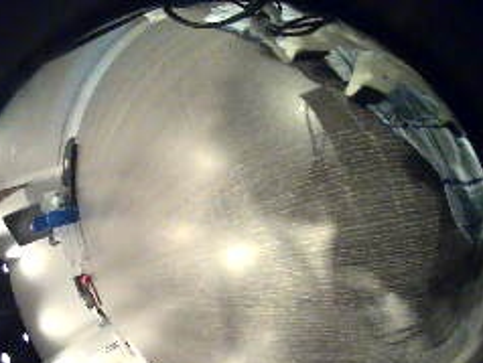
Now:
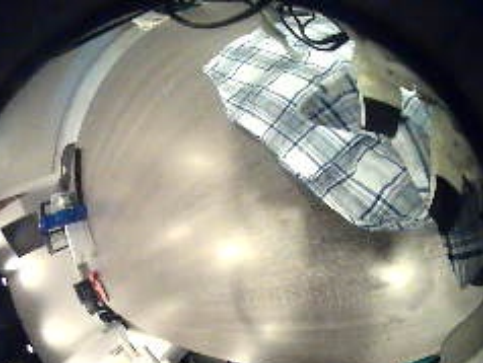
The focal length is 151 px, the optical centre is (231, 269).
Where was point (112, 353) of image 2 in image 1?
[107, 349]
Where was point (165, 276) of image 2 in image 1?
[145, 309]
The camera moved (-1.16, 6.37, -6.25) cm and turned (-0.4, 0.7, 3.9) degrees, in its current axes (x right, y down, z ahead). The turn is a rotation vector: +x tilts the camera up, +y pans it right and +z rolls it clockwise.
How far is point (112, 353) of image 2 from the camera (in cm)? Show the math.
Match in image 1: (107, 349)
Lens distortion: too large to triangulate
Depth ~ 303.5 cm
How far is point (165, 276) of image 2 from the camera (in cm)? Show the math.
Match in image 1: (145, 309)
Lens distortion: too large to triangulate
Depth ~ 30.1 cm
